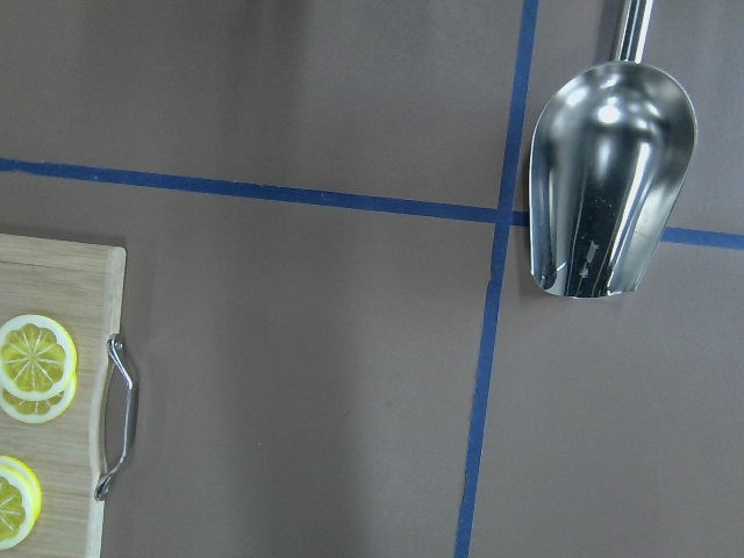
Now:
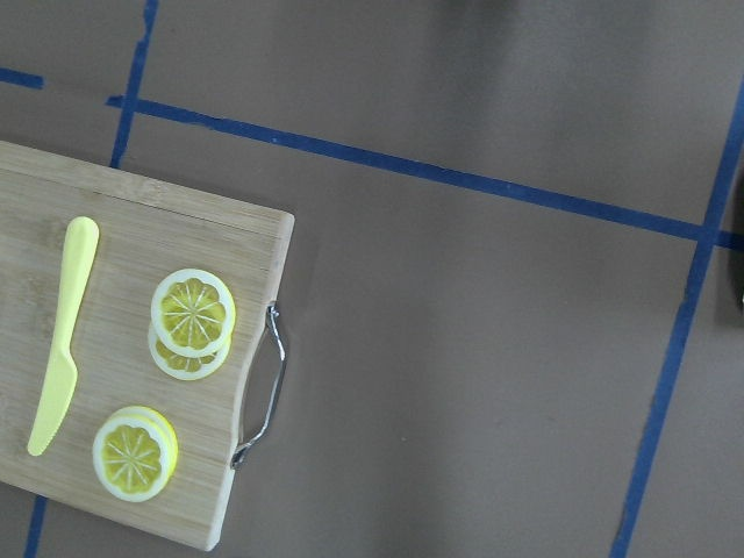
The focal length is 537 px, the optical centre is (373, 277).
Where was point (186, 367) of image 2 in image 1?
[36, 411]
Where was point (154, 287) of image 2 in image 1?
out of view
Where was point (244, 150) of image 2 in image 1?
[67, 190]
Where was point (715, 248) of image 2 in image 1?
[511, 227]
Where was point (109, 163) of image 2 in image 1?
out of view
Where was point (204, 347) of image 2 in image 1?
[48, 388]
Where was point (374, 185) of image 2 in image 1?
[198, 209]
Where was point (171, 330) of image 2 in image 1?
[14, 377]
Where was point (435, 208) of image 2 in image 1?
[258, 224]
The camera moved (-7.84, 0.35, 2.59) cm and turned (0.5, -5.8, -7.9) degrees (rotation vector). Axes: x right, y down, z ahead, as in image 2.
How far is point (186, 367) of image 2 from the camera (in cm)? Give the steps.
Match in image 1: (36, 411)
Lens distortion: small
With the camera's turn undone = (36, 411) rotated by (-0.5, 5.8, 7.9) degrees = (93, 367)
Parallax in x = 93 - 186 = -93 px
Pixels from centre = 93 - 373 = -280 px
Depth = (focal length · move right - pixels from centre · move ahead) / parallax = (537 · (-7.84) - (-280) · 2.59) / (-93) = (-4210.08 - (-725.2)) / (-93) = -3484.88 / (-93) = 37.5 cm
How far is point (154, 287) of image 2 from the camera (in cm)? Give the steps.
Match in image 1: out of view, so can't triangulate
Estimated depth ≈ 37.2 cm
